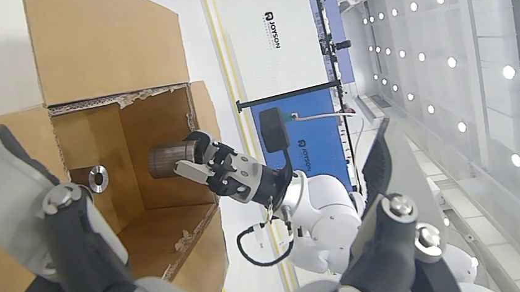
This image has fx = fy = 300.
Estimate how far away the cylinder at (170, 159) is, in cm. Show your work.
Physical size ≈ 6.9 cm
Endpoints: (148, 163), (194, 156)
Size in pixels = √((194 - 148)² + (163 - 156)²) = 47 px
Distance = focal length · physical size / size in pixels = 300 · 6.9 / 47 = 44.0 cm
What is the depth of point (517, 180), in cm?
474.2
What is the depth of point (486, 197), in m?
5.270
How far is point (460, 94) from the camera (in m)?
5.731
